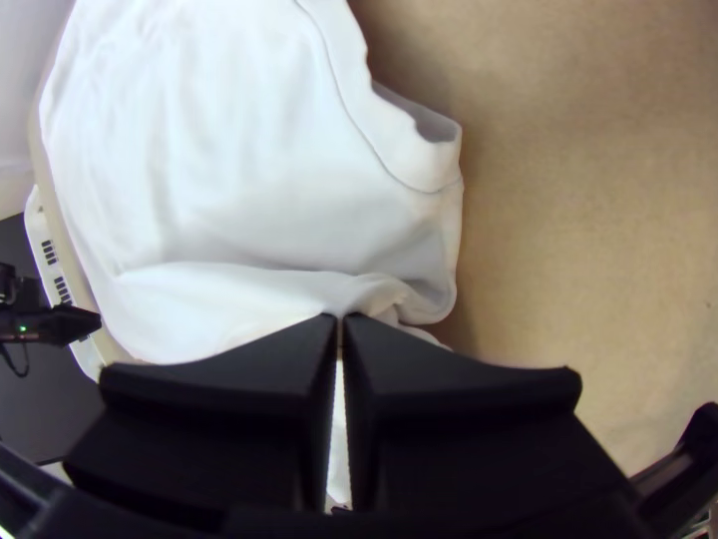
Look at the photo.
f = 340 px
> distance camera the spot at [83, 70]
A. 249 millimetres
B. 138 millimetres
A. 249 millimetres
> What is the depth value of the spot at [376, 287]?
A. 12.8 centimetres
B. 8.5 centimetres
A. 12.8 centimetres
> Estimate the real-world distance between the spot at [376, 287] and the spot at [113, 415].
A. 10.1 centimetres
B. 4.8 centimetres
A. 10.1 centimetres
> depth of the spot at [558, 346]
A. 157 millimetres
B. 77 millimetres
A. 157 millimetres
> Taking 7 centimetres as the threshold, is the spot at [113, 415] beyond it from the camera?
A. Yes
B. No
B. No
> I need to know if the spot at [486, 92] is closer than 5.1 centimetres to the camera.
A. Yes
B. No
B. No
